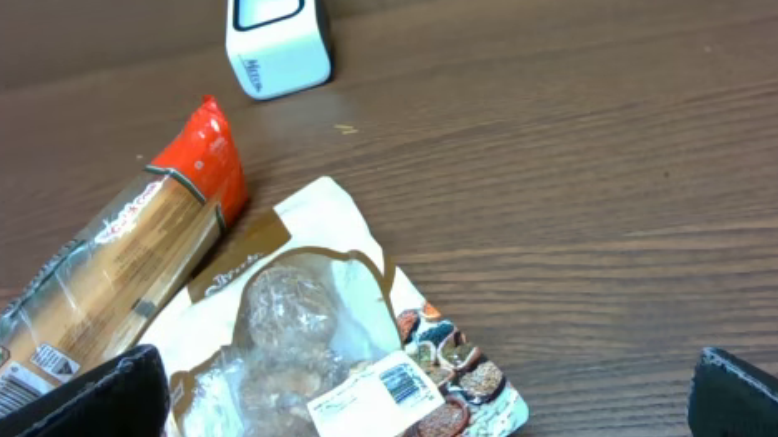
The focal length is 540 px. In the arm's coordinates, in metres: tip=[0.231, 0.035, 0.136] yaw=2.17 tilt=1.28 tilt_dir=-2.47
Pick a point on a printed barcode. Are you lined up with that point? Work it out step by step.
Printed barcode: pixel (10, 394)
Going straight down, the gripper lands: below the image
Error right in the image ~ -0.238 m
Error up in the image ~ 0.075 m
Image right, in the arm's axes = (cos(yaw), sin(yaw)) = (cos(2.17), sin(2.17)) = (-0.564, 0.826)
Image up, in the arm's axes = (-sin(yaw), cos(yaw)) = (-0.826, -0.564)
Move = error right * image right + error up * image up = -0.238 * (-0.564, 0.826) + 0.075 * (-0.826, -0.564) = (0.072, -0.239) m
Target = tip + move = (0.231, 0.035) + (0.072, -0.239) = (0.303, -0.204) m
Length of the move = sqrt(0.072**2 + (-0.239)**2) = 0.250 m
Lined up (within 0.02 m)? 0.250 >= 0.02, so no
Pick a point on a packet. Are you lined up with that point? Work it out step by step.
Packet: pixel (333, 382)
Going straight down, the gripper lands: below the image
Error right in the image ~ -0.073 m
Error up in the image ~ 0.069 m
Image right, in the arm's axes = (cos(yaw), sin(yaw)) = (cos(2.17), sin(2.17)) = (-0.564, 0.826)
Image up, in the arm's axes = (-sin(yaw), cos(yaw)) = (-0.826, -0.564)
Move = error right * image right + error up * image up = -0.073 * (-0.564, 0.826) + 0.069 * (-0.826, -0.564) = (-0.016, -0.099) m
Target = tip + move = (0.231, 0.035) + (-0.016, -0.099) = (0.215, -0.064) m
Length of the move = sqrt((-0.016)**2 + (-0.099)**2) = 0.100 m
Lined up (within 0.02 m)? 0.100 >= 0.02, so no
